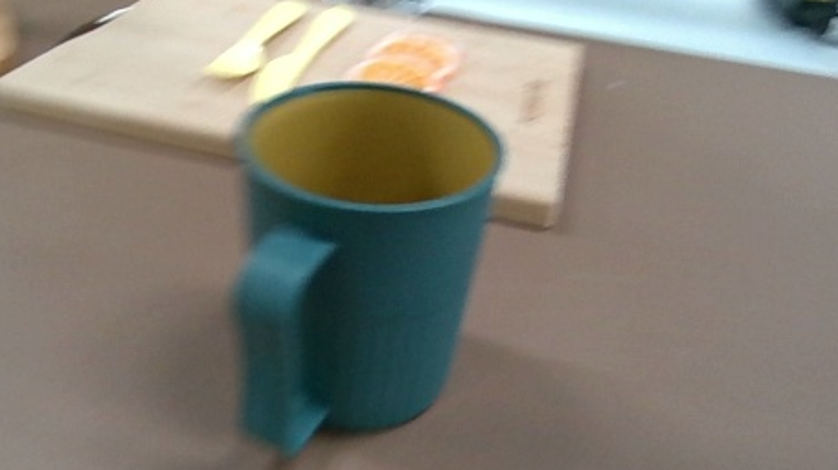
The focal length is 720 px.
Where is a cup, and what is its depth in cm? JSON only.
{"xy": [364, 256], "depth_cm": 20.3}
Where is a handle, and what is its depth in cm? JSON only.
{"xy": [287, 336], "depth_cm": 20.0}
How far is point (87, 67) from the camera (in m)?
0.44
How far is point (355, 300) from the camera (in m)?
0.21
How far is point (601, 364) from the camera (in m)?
0.29
